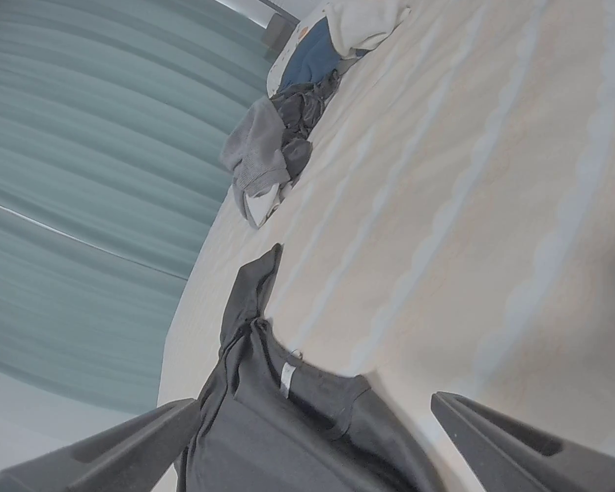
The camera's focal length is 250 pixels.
Given the spot at pixel (190, 206) and the spot at pixel (221, 381), the farther one from the lens is the spot at pixel (190, 206).
The spot at pixel (137, 348) sits 1704 mm from the camera.
The spot at pixel (259, 89) lies at roughly 1475 mm from the camera.
Measured from the camera, the spot at pixel (245, 127) is 474 mm away.
The distance from the spot at pixel (320, 56) to the spot at pixel (245, 127) is 202 mm.
